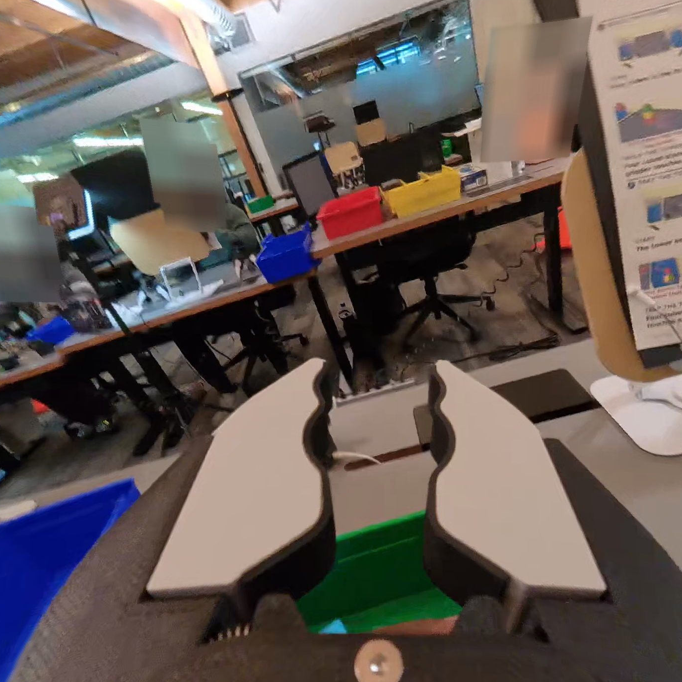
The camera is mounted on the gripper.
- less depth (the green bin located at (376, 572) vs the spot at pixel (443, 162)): green bin located at (376, 572)
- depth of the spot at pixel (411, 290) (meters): 3.24
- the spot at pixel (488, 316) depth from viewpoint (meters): 2.39
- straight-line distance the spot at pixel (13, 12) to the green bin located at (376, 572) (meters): 6.64
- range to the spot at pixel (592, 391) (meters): 0.54
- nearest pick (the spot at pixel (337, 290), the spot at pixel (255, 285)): spot at pixel (255, 285)
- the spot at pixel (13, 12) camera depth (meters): 4.97
